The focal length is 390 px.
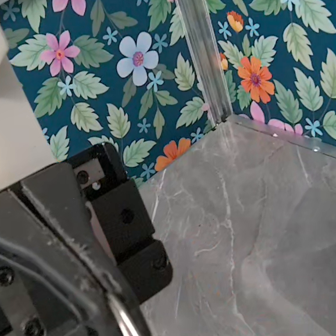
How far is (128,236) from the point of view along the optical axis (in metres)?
0.179

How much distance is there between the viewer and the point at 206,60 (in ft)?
2.679

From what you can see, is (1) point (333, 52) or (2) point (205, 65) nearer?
(1) point (333, 52)

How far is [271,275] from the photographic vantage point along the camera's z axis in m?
0.512

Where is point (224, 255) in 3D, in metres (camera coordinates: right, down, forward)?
(0.076, 0.117, 0.560)

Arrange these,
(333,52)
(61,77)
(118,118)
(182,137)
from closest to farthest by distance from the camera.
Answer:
1. (333,52)
2. (61,77)
3. (118,118)
4. (182,137)

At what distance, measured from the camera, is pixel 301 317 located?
17.96 inches

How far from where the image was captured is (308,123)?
708 mm

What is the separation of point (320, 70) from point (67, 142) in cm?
42.7

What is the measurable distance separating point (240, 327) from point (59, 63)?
1.606 feet

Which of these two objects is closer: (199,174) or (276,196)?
(276,196)

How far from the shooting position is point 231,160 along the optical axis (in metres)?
0.721

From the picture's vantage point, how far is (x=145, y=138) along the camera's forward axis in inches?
32.28

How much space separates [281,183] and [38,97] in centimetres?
42.3

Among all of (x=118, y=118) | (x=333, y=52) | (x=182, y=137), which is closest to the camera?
(x=333, y=52)

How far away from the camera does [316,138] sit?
2.309 feet

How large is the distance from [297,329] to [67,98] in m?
0.502

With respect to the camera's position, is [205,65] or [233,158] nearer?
[233,158]

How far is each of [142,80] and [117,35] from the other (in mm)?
95

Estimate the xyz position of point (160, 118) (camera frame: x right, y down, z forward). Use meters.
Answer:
(-0.020, -0.094, 0.827)

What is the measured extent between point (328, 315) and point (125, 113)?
1.603ft

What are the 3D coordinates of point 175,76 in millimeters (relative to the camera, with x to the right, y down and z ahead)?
(11, -169, 817)

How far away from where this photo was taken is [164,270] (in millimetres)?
182
